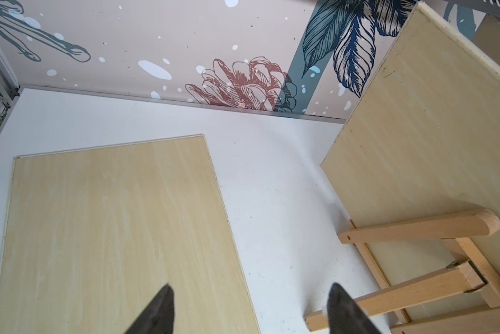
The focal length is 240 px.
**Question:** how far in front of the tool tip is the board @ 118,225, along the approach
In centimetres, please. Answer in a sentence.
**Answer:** Looking down the gripper's axis, the fingertips are behind the board @ 118,225 by 22.0 cm.

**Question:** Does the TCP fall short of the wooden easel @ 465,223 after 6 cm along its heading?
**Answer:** Yes

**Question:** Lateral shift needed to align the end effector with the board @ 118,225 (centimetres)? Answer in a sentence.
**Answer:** To line the gripper up with the board @ 118,225, it needs to move 19.7 cm to the left.

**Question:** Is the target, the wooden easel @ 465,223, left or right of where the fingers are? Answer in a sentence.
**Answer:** The wooden easel @ 465,223 lies to the gripper's right.

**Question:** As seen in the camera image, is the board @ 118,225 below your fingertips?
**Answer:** No.

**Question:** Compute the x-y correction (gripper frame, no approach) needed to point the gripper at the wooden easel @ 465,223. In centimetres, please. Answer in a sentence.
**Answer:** The sideways and vertical offset from the gripper's axis to the wooden easel @ 465,223 is 19.4 cm to the right and 6.0 cm down.

